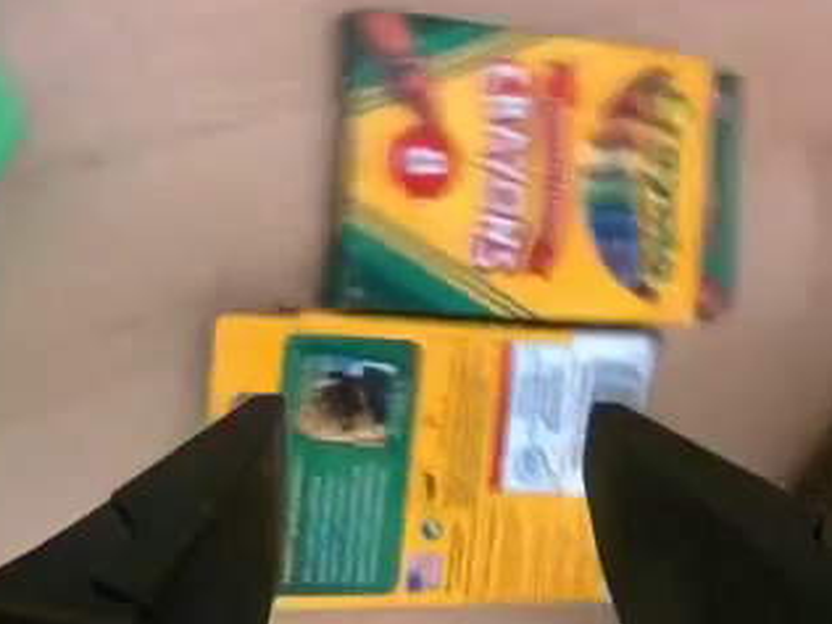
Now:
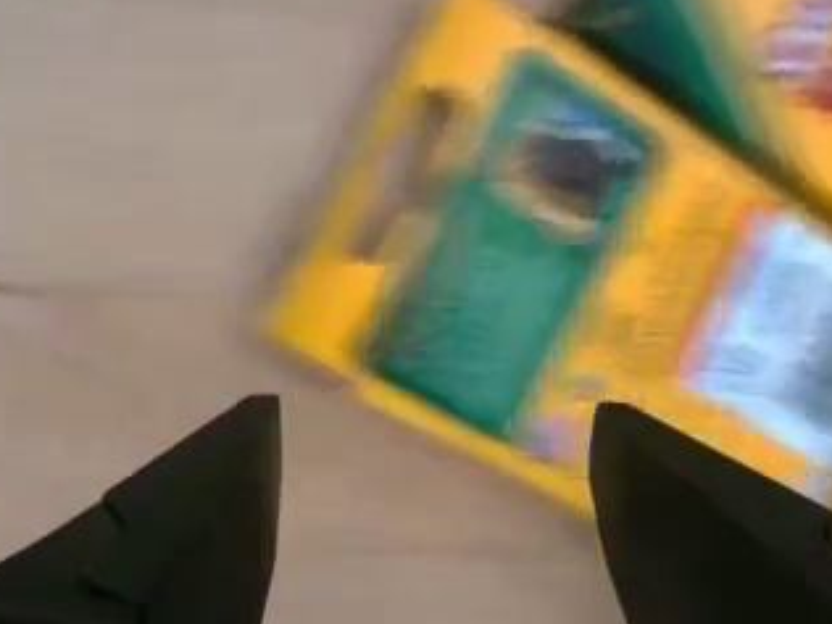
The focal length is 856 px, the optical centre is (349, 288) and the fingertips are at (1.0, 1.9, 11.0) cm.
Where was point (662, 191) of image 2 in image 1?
[427, 376]
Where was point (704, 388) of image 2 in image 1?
[509, 490]
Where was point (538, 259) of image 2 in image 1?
[360, 467]
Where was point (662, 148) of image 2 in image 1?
[417, 349]
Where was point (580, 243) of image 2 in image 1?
[387, 442]
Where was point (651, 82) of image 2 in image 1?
[395, 313]
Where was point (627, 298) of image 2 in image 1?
[428, 460]
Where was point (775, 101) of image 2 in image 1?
[492, 283]
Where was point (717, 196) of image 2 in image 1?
[474, 358]
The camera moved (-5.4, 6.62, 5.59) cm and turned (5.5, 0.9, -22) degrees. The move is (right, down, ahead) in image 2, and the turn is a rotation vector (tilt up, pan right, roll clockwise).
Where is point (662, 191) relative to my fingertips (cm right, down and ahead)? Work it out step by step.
In image 1: (427, 376)
Lens distortion: small
Corrected for the turn = (427, 376) rotated by (-5.5, -0.9, 22) degrees = (360, 479)
Disparity in x = 360 - 662 = -302 px
Pixels from centre = 360 - 349 = 11 px
Depth = (focal length * move right - pixels from centre * move ahead) / disparity = (856 * (-5.4) - 11 * 5.59) / (-302) = (-4622.4 - 61.49) / (-302) = -4683.89 / (-302) = 15.5 cm
Right of the camera = (x - centre x) * depth / focal length = (662 - 349) * 15.5 / 856 = 5.7 cm
Down from the camera = (y - centre y) * depth / focal length = (191 - 288) * 15.5 / 856 = -1.8 cm
Offset = (right, down, depth) - fingertips = (5.7, -1.8, 15.5) - (1.0, 1.9, 11.0) = (4.7, -3.7, 4.5) cm
Would closing now pinch that exact spot? no
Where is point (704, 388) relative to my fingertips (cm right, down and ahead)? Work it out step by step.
In image 1: (509, 490)
Lens distortion: small
Corrected for the turn = (509, 490) rotated by (-5.5, -0.9, 22) degrees = (395, 621)
Disparity in x = 395 - 704 = -309 px
Pixels from centre = 395 - 349 = 46 px
Depth = (focal length * move right - pixels from centre * move ahead) / disparity = (856 * (-5.4) - 46 * 5.59) / (-309) = (-4622.4 - 257.14) / (-309) = -4879.54 / (-309) = 15.8 cm
Right of the camera = (x - centre x) * depth / focal length = (704 - 349) * 15.8 / 856 = 6.6 cm
Down from the camera = (y - centre y) * depth / focal length = (388 - 288) * 15.8 / 856 = 1.8 cm
Offset = (right, down, depth) - fingertips = (6.6, 1.8, 15.8) - (1.0, 1.9, 11.0) = (5.6, -0.1, 4.8) cm
Would closing now pinch that exact spot? no
